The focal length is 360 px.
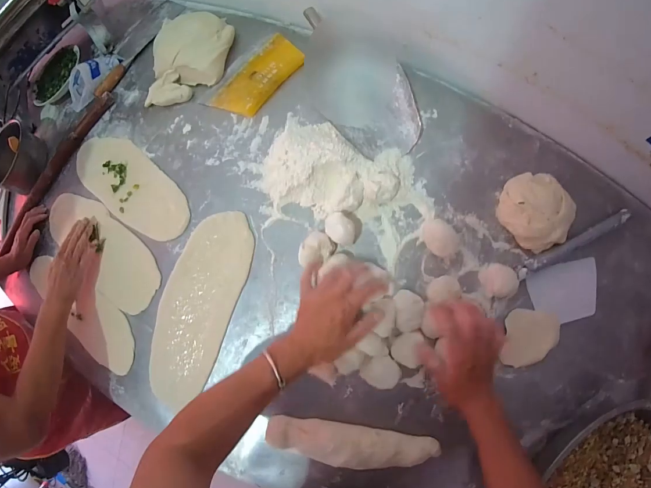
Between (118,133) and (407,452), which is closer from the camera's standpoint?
(407,452)

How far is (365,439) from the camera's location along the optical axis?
46.5cm

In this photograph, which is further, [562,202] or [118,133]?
[118,133]

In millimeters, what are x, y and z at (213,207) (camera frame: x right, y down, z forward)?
(-184, -60, 566)

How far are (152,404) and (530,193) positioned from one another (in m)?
0.71

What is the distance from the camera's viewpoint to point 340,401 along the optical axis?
1.678 ft

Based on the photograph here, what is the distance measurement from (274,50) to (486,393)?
65.2 cm

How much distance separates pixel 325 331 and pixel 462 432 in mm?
287

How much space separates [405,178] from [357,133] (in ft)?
0.35

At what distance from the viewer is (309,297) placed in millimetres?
481

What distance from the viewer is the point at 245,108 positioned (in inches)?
22.34

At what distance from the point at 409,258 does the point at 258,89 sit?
377 millimetres

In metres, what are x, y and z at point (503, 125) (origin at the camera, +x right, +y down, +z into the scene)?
(0.303, -0.213, 0.549)

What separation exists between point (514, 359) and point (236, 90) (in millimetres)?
643

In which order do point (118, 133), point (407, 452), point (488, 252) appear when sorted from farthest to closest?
point (118, 133), point (488, 252), point (407, 452)

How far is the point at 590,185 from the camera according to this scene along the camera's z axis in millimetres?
527

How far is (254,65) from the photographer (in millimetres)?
581

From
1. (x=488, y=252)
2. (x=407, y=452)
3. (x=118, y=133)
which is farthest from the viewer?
(x=118, y=133)

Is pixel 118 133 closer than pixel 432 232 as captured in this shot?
No

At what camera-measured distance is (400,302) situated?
0.51 meters

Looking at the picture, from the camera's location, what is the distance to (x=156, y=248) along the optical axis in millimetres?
557

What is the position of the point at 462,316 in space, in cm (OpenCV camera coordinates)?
(18.4, 9.8, 45.4)

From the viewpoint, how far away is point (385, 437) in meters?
0.47
